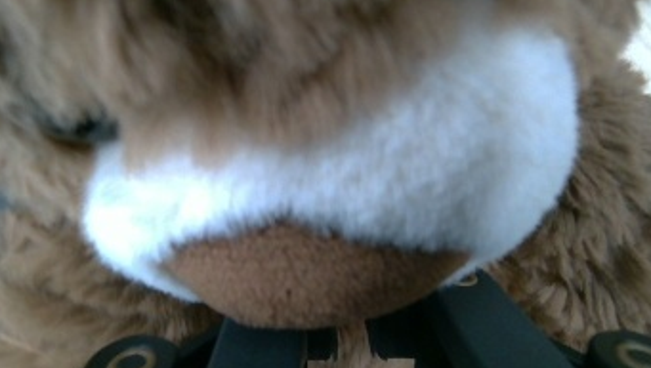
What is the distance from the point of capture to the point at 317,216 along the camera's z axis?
0.050m

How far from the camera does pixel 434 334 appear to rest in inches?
2.53

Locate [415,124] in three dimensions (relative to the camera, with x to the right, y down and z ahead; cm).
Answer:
(1.0, -0.7, 4.8)

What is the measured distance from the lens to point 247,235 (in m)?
0.050

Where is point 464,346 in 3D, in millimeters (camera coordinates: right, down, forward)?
(18, 22, 56)

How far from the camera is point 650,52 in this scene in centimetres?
23.3

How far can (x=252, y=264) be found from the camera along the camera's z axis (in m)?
0.052

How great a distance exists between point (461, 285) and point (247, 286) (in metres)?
0.037

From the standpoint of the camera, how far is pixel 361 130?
4.8 centimetres

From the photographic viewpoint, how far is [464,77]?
0.049 m

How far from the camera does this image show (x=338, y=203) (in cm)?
4.9

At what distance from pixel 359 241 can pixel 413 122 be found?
1.6 centimetres

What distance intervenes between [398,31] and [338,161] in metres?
0.016

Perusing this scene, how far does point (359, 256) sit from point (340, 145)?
0.57 inches

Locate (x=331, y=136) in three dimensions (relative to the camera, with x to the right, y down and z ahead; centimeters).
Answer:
(0.1, -0.6, 4.8)

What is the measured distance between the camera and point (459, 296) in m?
0.066
